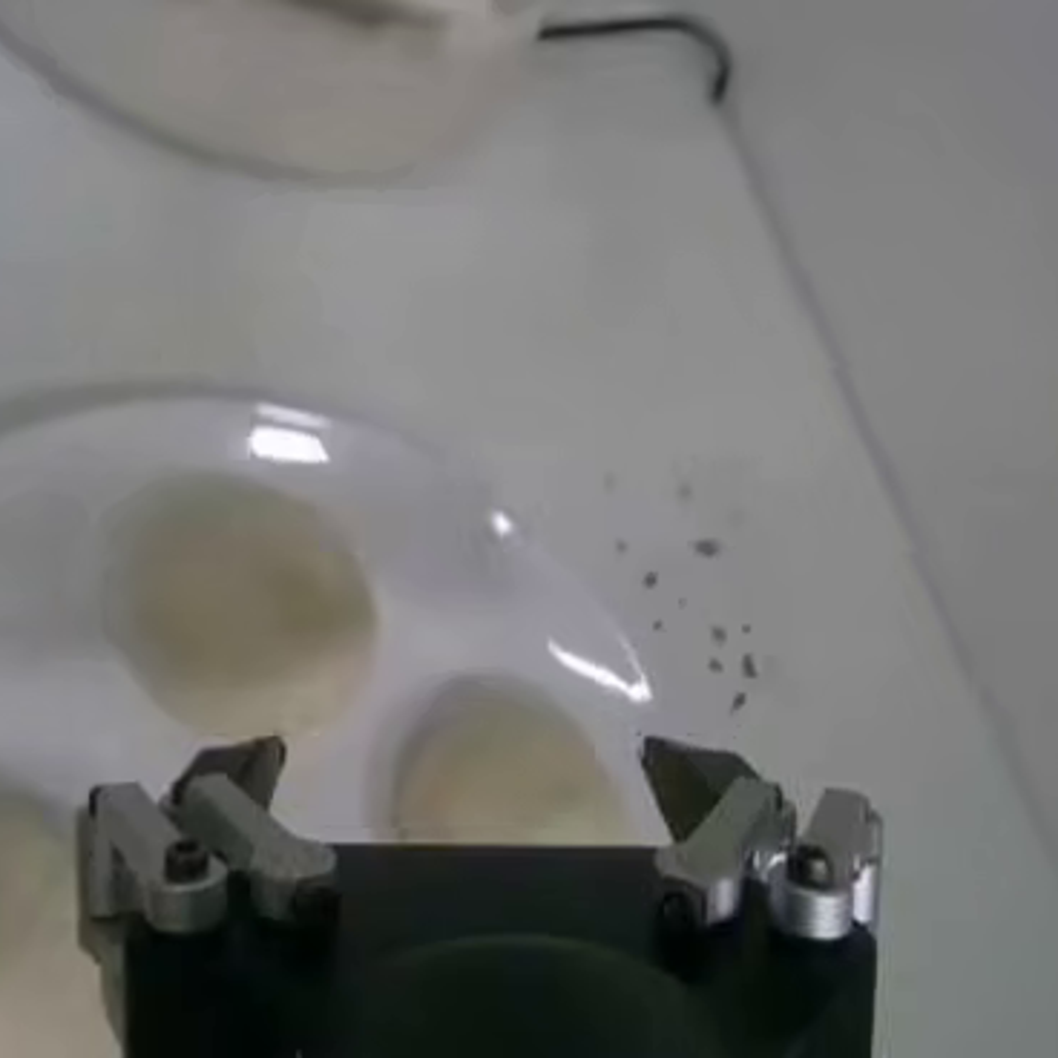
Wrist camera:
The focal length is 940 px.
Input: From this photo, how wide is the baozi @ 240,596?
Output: Approximately 3.5 inches
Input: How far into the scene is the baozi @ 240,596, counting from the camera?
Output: Approximately 12.0 inches
